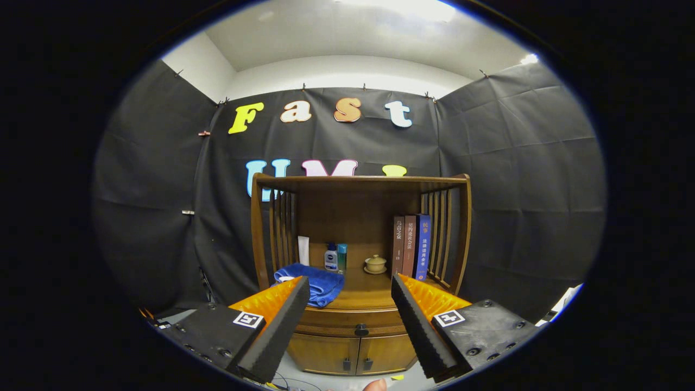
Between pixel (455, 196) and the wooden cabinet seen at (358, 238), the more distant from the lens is pixel (455, 196).
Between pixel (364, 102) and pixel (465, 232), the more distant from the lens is pixel (364, 102).
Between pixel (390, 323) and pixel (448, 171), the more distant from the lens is pixel (448, 171).
